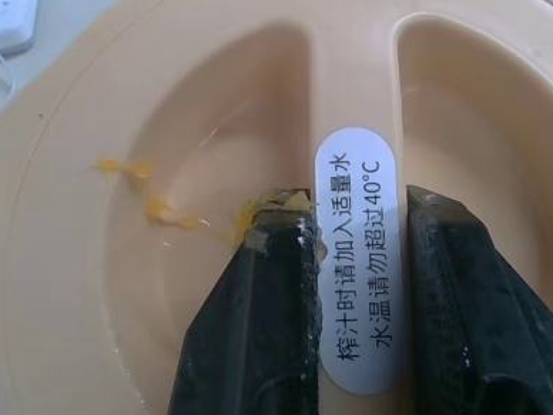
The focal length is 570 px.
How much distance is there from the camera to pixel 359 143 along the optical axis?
0.308 feet

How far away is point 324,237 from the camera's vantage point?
0.090 metres

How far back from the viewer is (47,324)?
0.097m

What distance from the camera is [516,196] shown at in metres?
0.111

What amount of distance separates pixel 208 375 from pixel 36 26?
51.6 centimetres

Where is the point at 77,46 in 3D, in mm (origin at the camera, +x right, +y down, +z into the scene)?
(-40, -33, 112)

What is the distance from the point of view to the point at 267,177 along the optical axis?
0.115m

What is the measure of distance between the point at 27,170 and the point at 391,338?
0.071 m

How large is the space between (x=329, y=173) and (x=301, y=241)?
0.019 metres

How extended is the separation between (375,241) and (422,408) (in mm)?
25

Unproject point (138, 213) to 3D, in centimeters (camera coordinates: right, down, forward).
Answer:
(-2.6, 0.1, 10.8)

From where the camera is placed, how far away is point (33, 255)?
3.92 inches

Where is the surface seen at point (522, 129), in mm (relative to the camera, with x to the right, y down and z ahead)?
(49, -16, 110)

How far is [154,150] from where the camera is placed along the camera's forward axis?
11.0 centimetres

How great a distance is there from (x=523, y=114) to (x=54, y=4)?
20.00 inches

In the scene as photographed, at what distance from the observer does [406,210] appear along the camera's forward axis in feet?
0.293

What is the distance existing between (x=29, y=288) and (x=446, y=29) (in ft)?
0.299

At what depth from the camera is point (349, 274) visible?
0.086 meters
